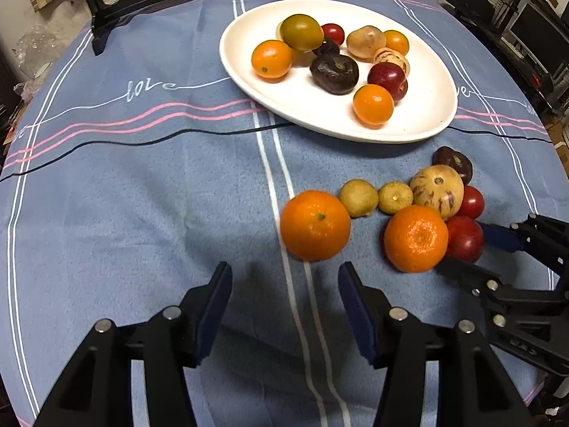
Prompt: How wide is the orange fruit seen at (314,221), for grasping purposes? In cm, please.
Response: 4.2cm or so.

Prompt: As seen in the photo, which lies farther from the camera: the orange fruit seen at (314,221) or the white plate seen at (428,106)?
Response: The white plate is farther.

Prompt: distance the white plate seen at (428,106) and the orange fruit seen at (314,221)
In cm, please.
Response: Best guess: 18.5cm.

